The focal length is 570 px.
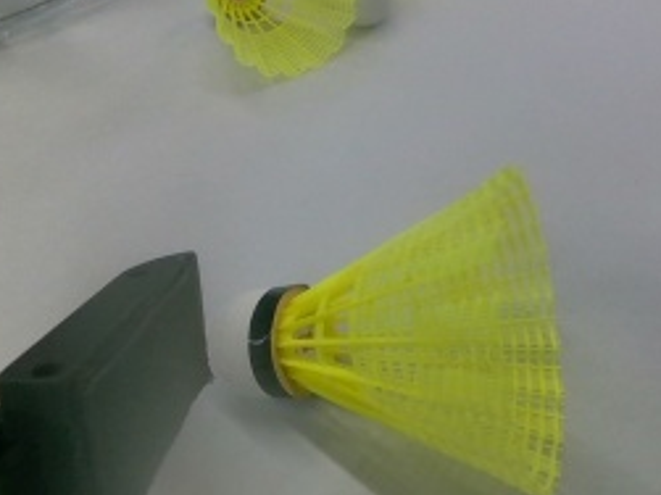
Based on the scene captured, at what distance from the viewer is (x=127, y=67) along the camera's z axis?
273mm

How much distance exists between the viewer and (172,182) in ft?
0.70

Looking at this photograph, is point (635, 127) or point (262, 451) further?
point (635, 127)

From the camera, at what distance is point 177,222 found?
0.649ft

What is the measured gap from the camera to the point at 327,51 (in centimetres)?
25.2

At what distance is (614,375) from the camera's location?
13.5 cm

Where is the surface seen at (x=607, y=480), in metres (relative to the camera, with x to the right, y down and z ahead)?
(0.061, 0.051, 0.120)

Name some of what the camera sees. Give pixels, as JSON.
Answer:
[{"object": "yellow mesh shuttlecock", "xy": [427, 333]}]

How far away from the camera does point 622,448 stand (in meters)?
0.12

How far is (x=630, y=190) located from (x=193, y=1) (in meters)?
0.24

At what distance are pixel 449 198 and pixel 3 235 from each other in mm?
151

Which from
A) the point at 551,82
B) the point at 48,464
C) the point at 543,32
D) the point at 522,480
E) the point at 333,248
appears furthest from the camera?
the point at 543,32

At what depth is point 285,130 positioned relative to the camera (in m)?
0.22

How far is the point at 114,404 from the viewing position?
69mm

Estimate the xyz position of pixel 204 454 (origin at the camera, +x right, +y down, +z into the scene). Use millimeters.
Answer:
(-30, 49, 141)

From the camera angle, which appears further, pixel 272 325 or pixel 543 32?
pixel 543 32

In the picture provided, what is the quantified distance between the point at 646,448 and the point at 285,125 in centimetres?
16.4

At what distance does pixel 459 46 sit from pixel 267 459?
18.8 centimetres
